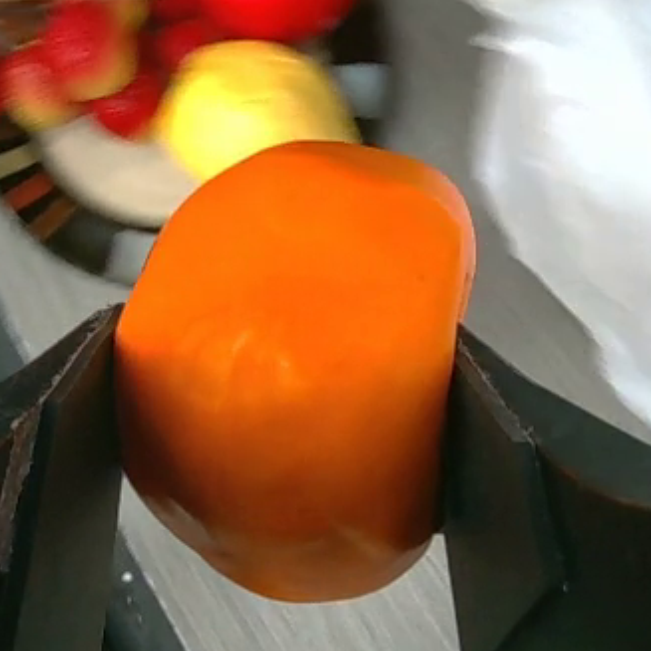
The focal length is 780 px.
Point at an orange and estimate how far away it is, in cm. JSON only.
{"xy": [297, 343], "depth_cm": 11.3}
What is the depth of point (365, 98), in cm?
37.8
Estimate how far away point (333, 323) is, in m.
0.115
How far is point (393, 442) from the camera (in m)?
0.115
